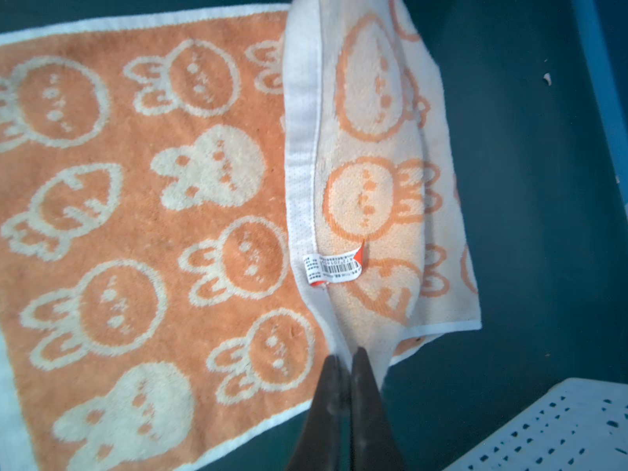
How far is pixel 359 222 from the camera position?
13.4 centimetres

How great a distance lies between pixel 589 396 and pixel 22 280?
1.240ft

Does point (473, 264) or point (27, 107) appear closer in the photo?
point (27, 107)

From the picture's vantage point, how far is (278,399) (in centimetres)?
17.2

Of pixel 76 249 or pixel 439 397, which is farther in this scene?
pixel 439 397

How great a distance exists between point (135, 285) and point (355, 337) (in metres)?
0.12

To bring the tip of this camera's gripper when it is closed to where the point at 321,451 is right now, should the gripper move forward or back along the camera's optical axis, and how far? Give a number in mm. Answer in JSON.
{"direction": "back", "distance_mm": 36}

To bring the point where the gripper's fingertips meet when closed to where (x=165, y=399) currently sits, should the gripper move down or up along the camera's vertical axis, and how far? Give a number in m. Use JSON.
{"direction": "down", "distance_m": 0.039}

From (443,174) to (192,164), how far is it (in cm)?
16.9

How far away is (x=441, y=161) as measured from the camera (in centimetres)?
18.6

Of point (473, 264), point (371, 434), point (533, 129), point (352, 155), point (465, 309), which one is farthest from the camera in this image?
point (533, 129)

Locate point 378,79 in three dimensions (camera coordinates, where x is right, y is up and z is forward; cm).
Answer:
(3.2, 7.1, 12.4)

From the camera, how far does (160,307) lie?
0.518 ft

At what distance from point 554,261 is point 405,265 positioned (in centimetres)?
20.5

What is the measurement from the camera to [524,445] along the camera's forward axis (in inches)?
7.26

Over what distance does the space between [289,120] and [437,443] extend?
23.8cm

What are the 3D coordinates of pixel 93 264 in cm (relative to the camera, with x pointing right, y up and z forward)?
(-11.8, -1.4, 15.2)

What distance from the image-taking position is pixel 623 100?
246 mm

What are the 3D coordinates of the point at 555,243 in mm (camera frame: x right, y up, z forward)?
(230, -7, 235)

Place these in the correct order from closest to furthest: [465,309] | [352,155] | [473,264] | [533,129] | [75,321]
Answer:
[352,155], [75,321], [465,309], [473,264], [533,129]

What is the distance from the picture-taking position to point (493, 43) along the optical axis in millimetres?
230

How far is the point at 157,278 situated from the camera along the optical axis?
158 mm

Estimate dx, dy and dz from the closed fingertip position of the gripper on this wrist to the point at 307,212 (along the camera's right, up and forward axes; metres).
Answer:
(-0.008, 0.056, 0.034)

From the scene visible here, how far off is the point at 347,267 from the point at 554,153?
0.26m

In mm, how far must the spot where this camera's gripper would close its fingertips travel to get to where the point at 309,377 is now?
88

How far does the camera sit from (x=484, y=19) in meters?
0.23

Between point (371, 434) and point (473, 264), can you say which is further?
point (473, 264)
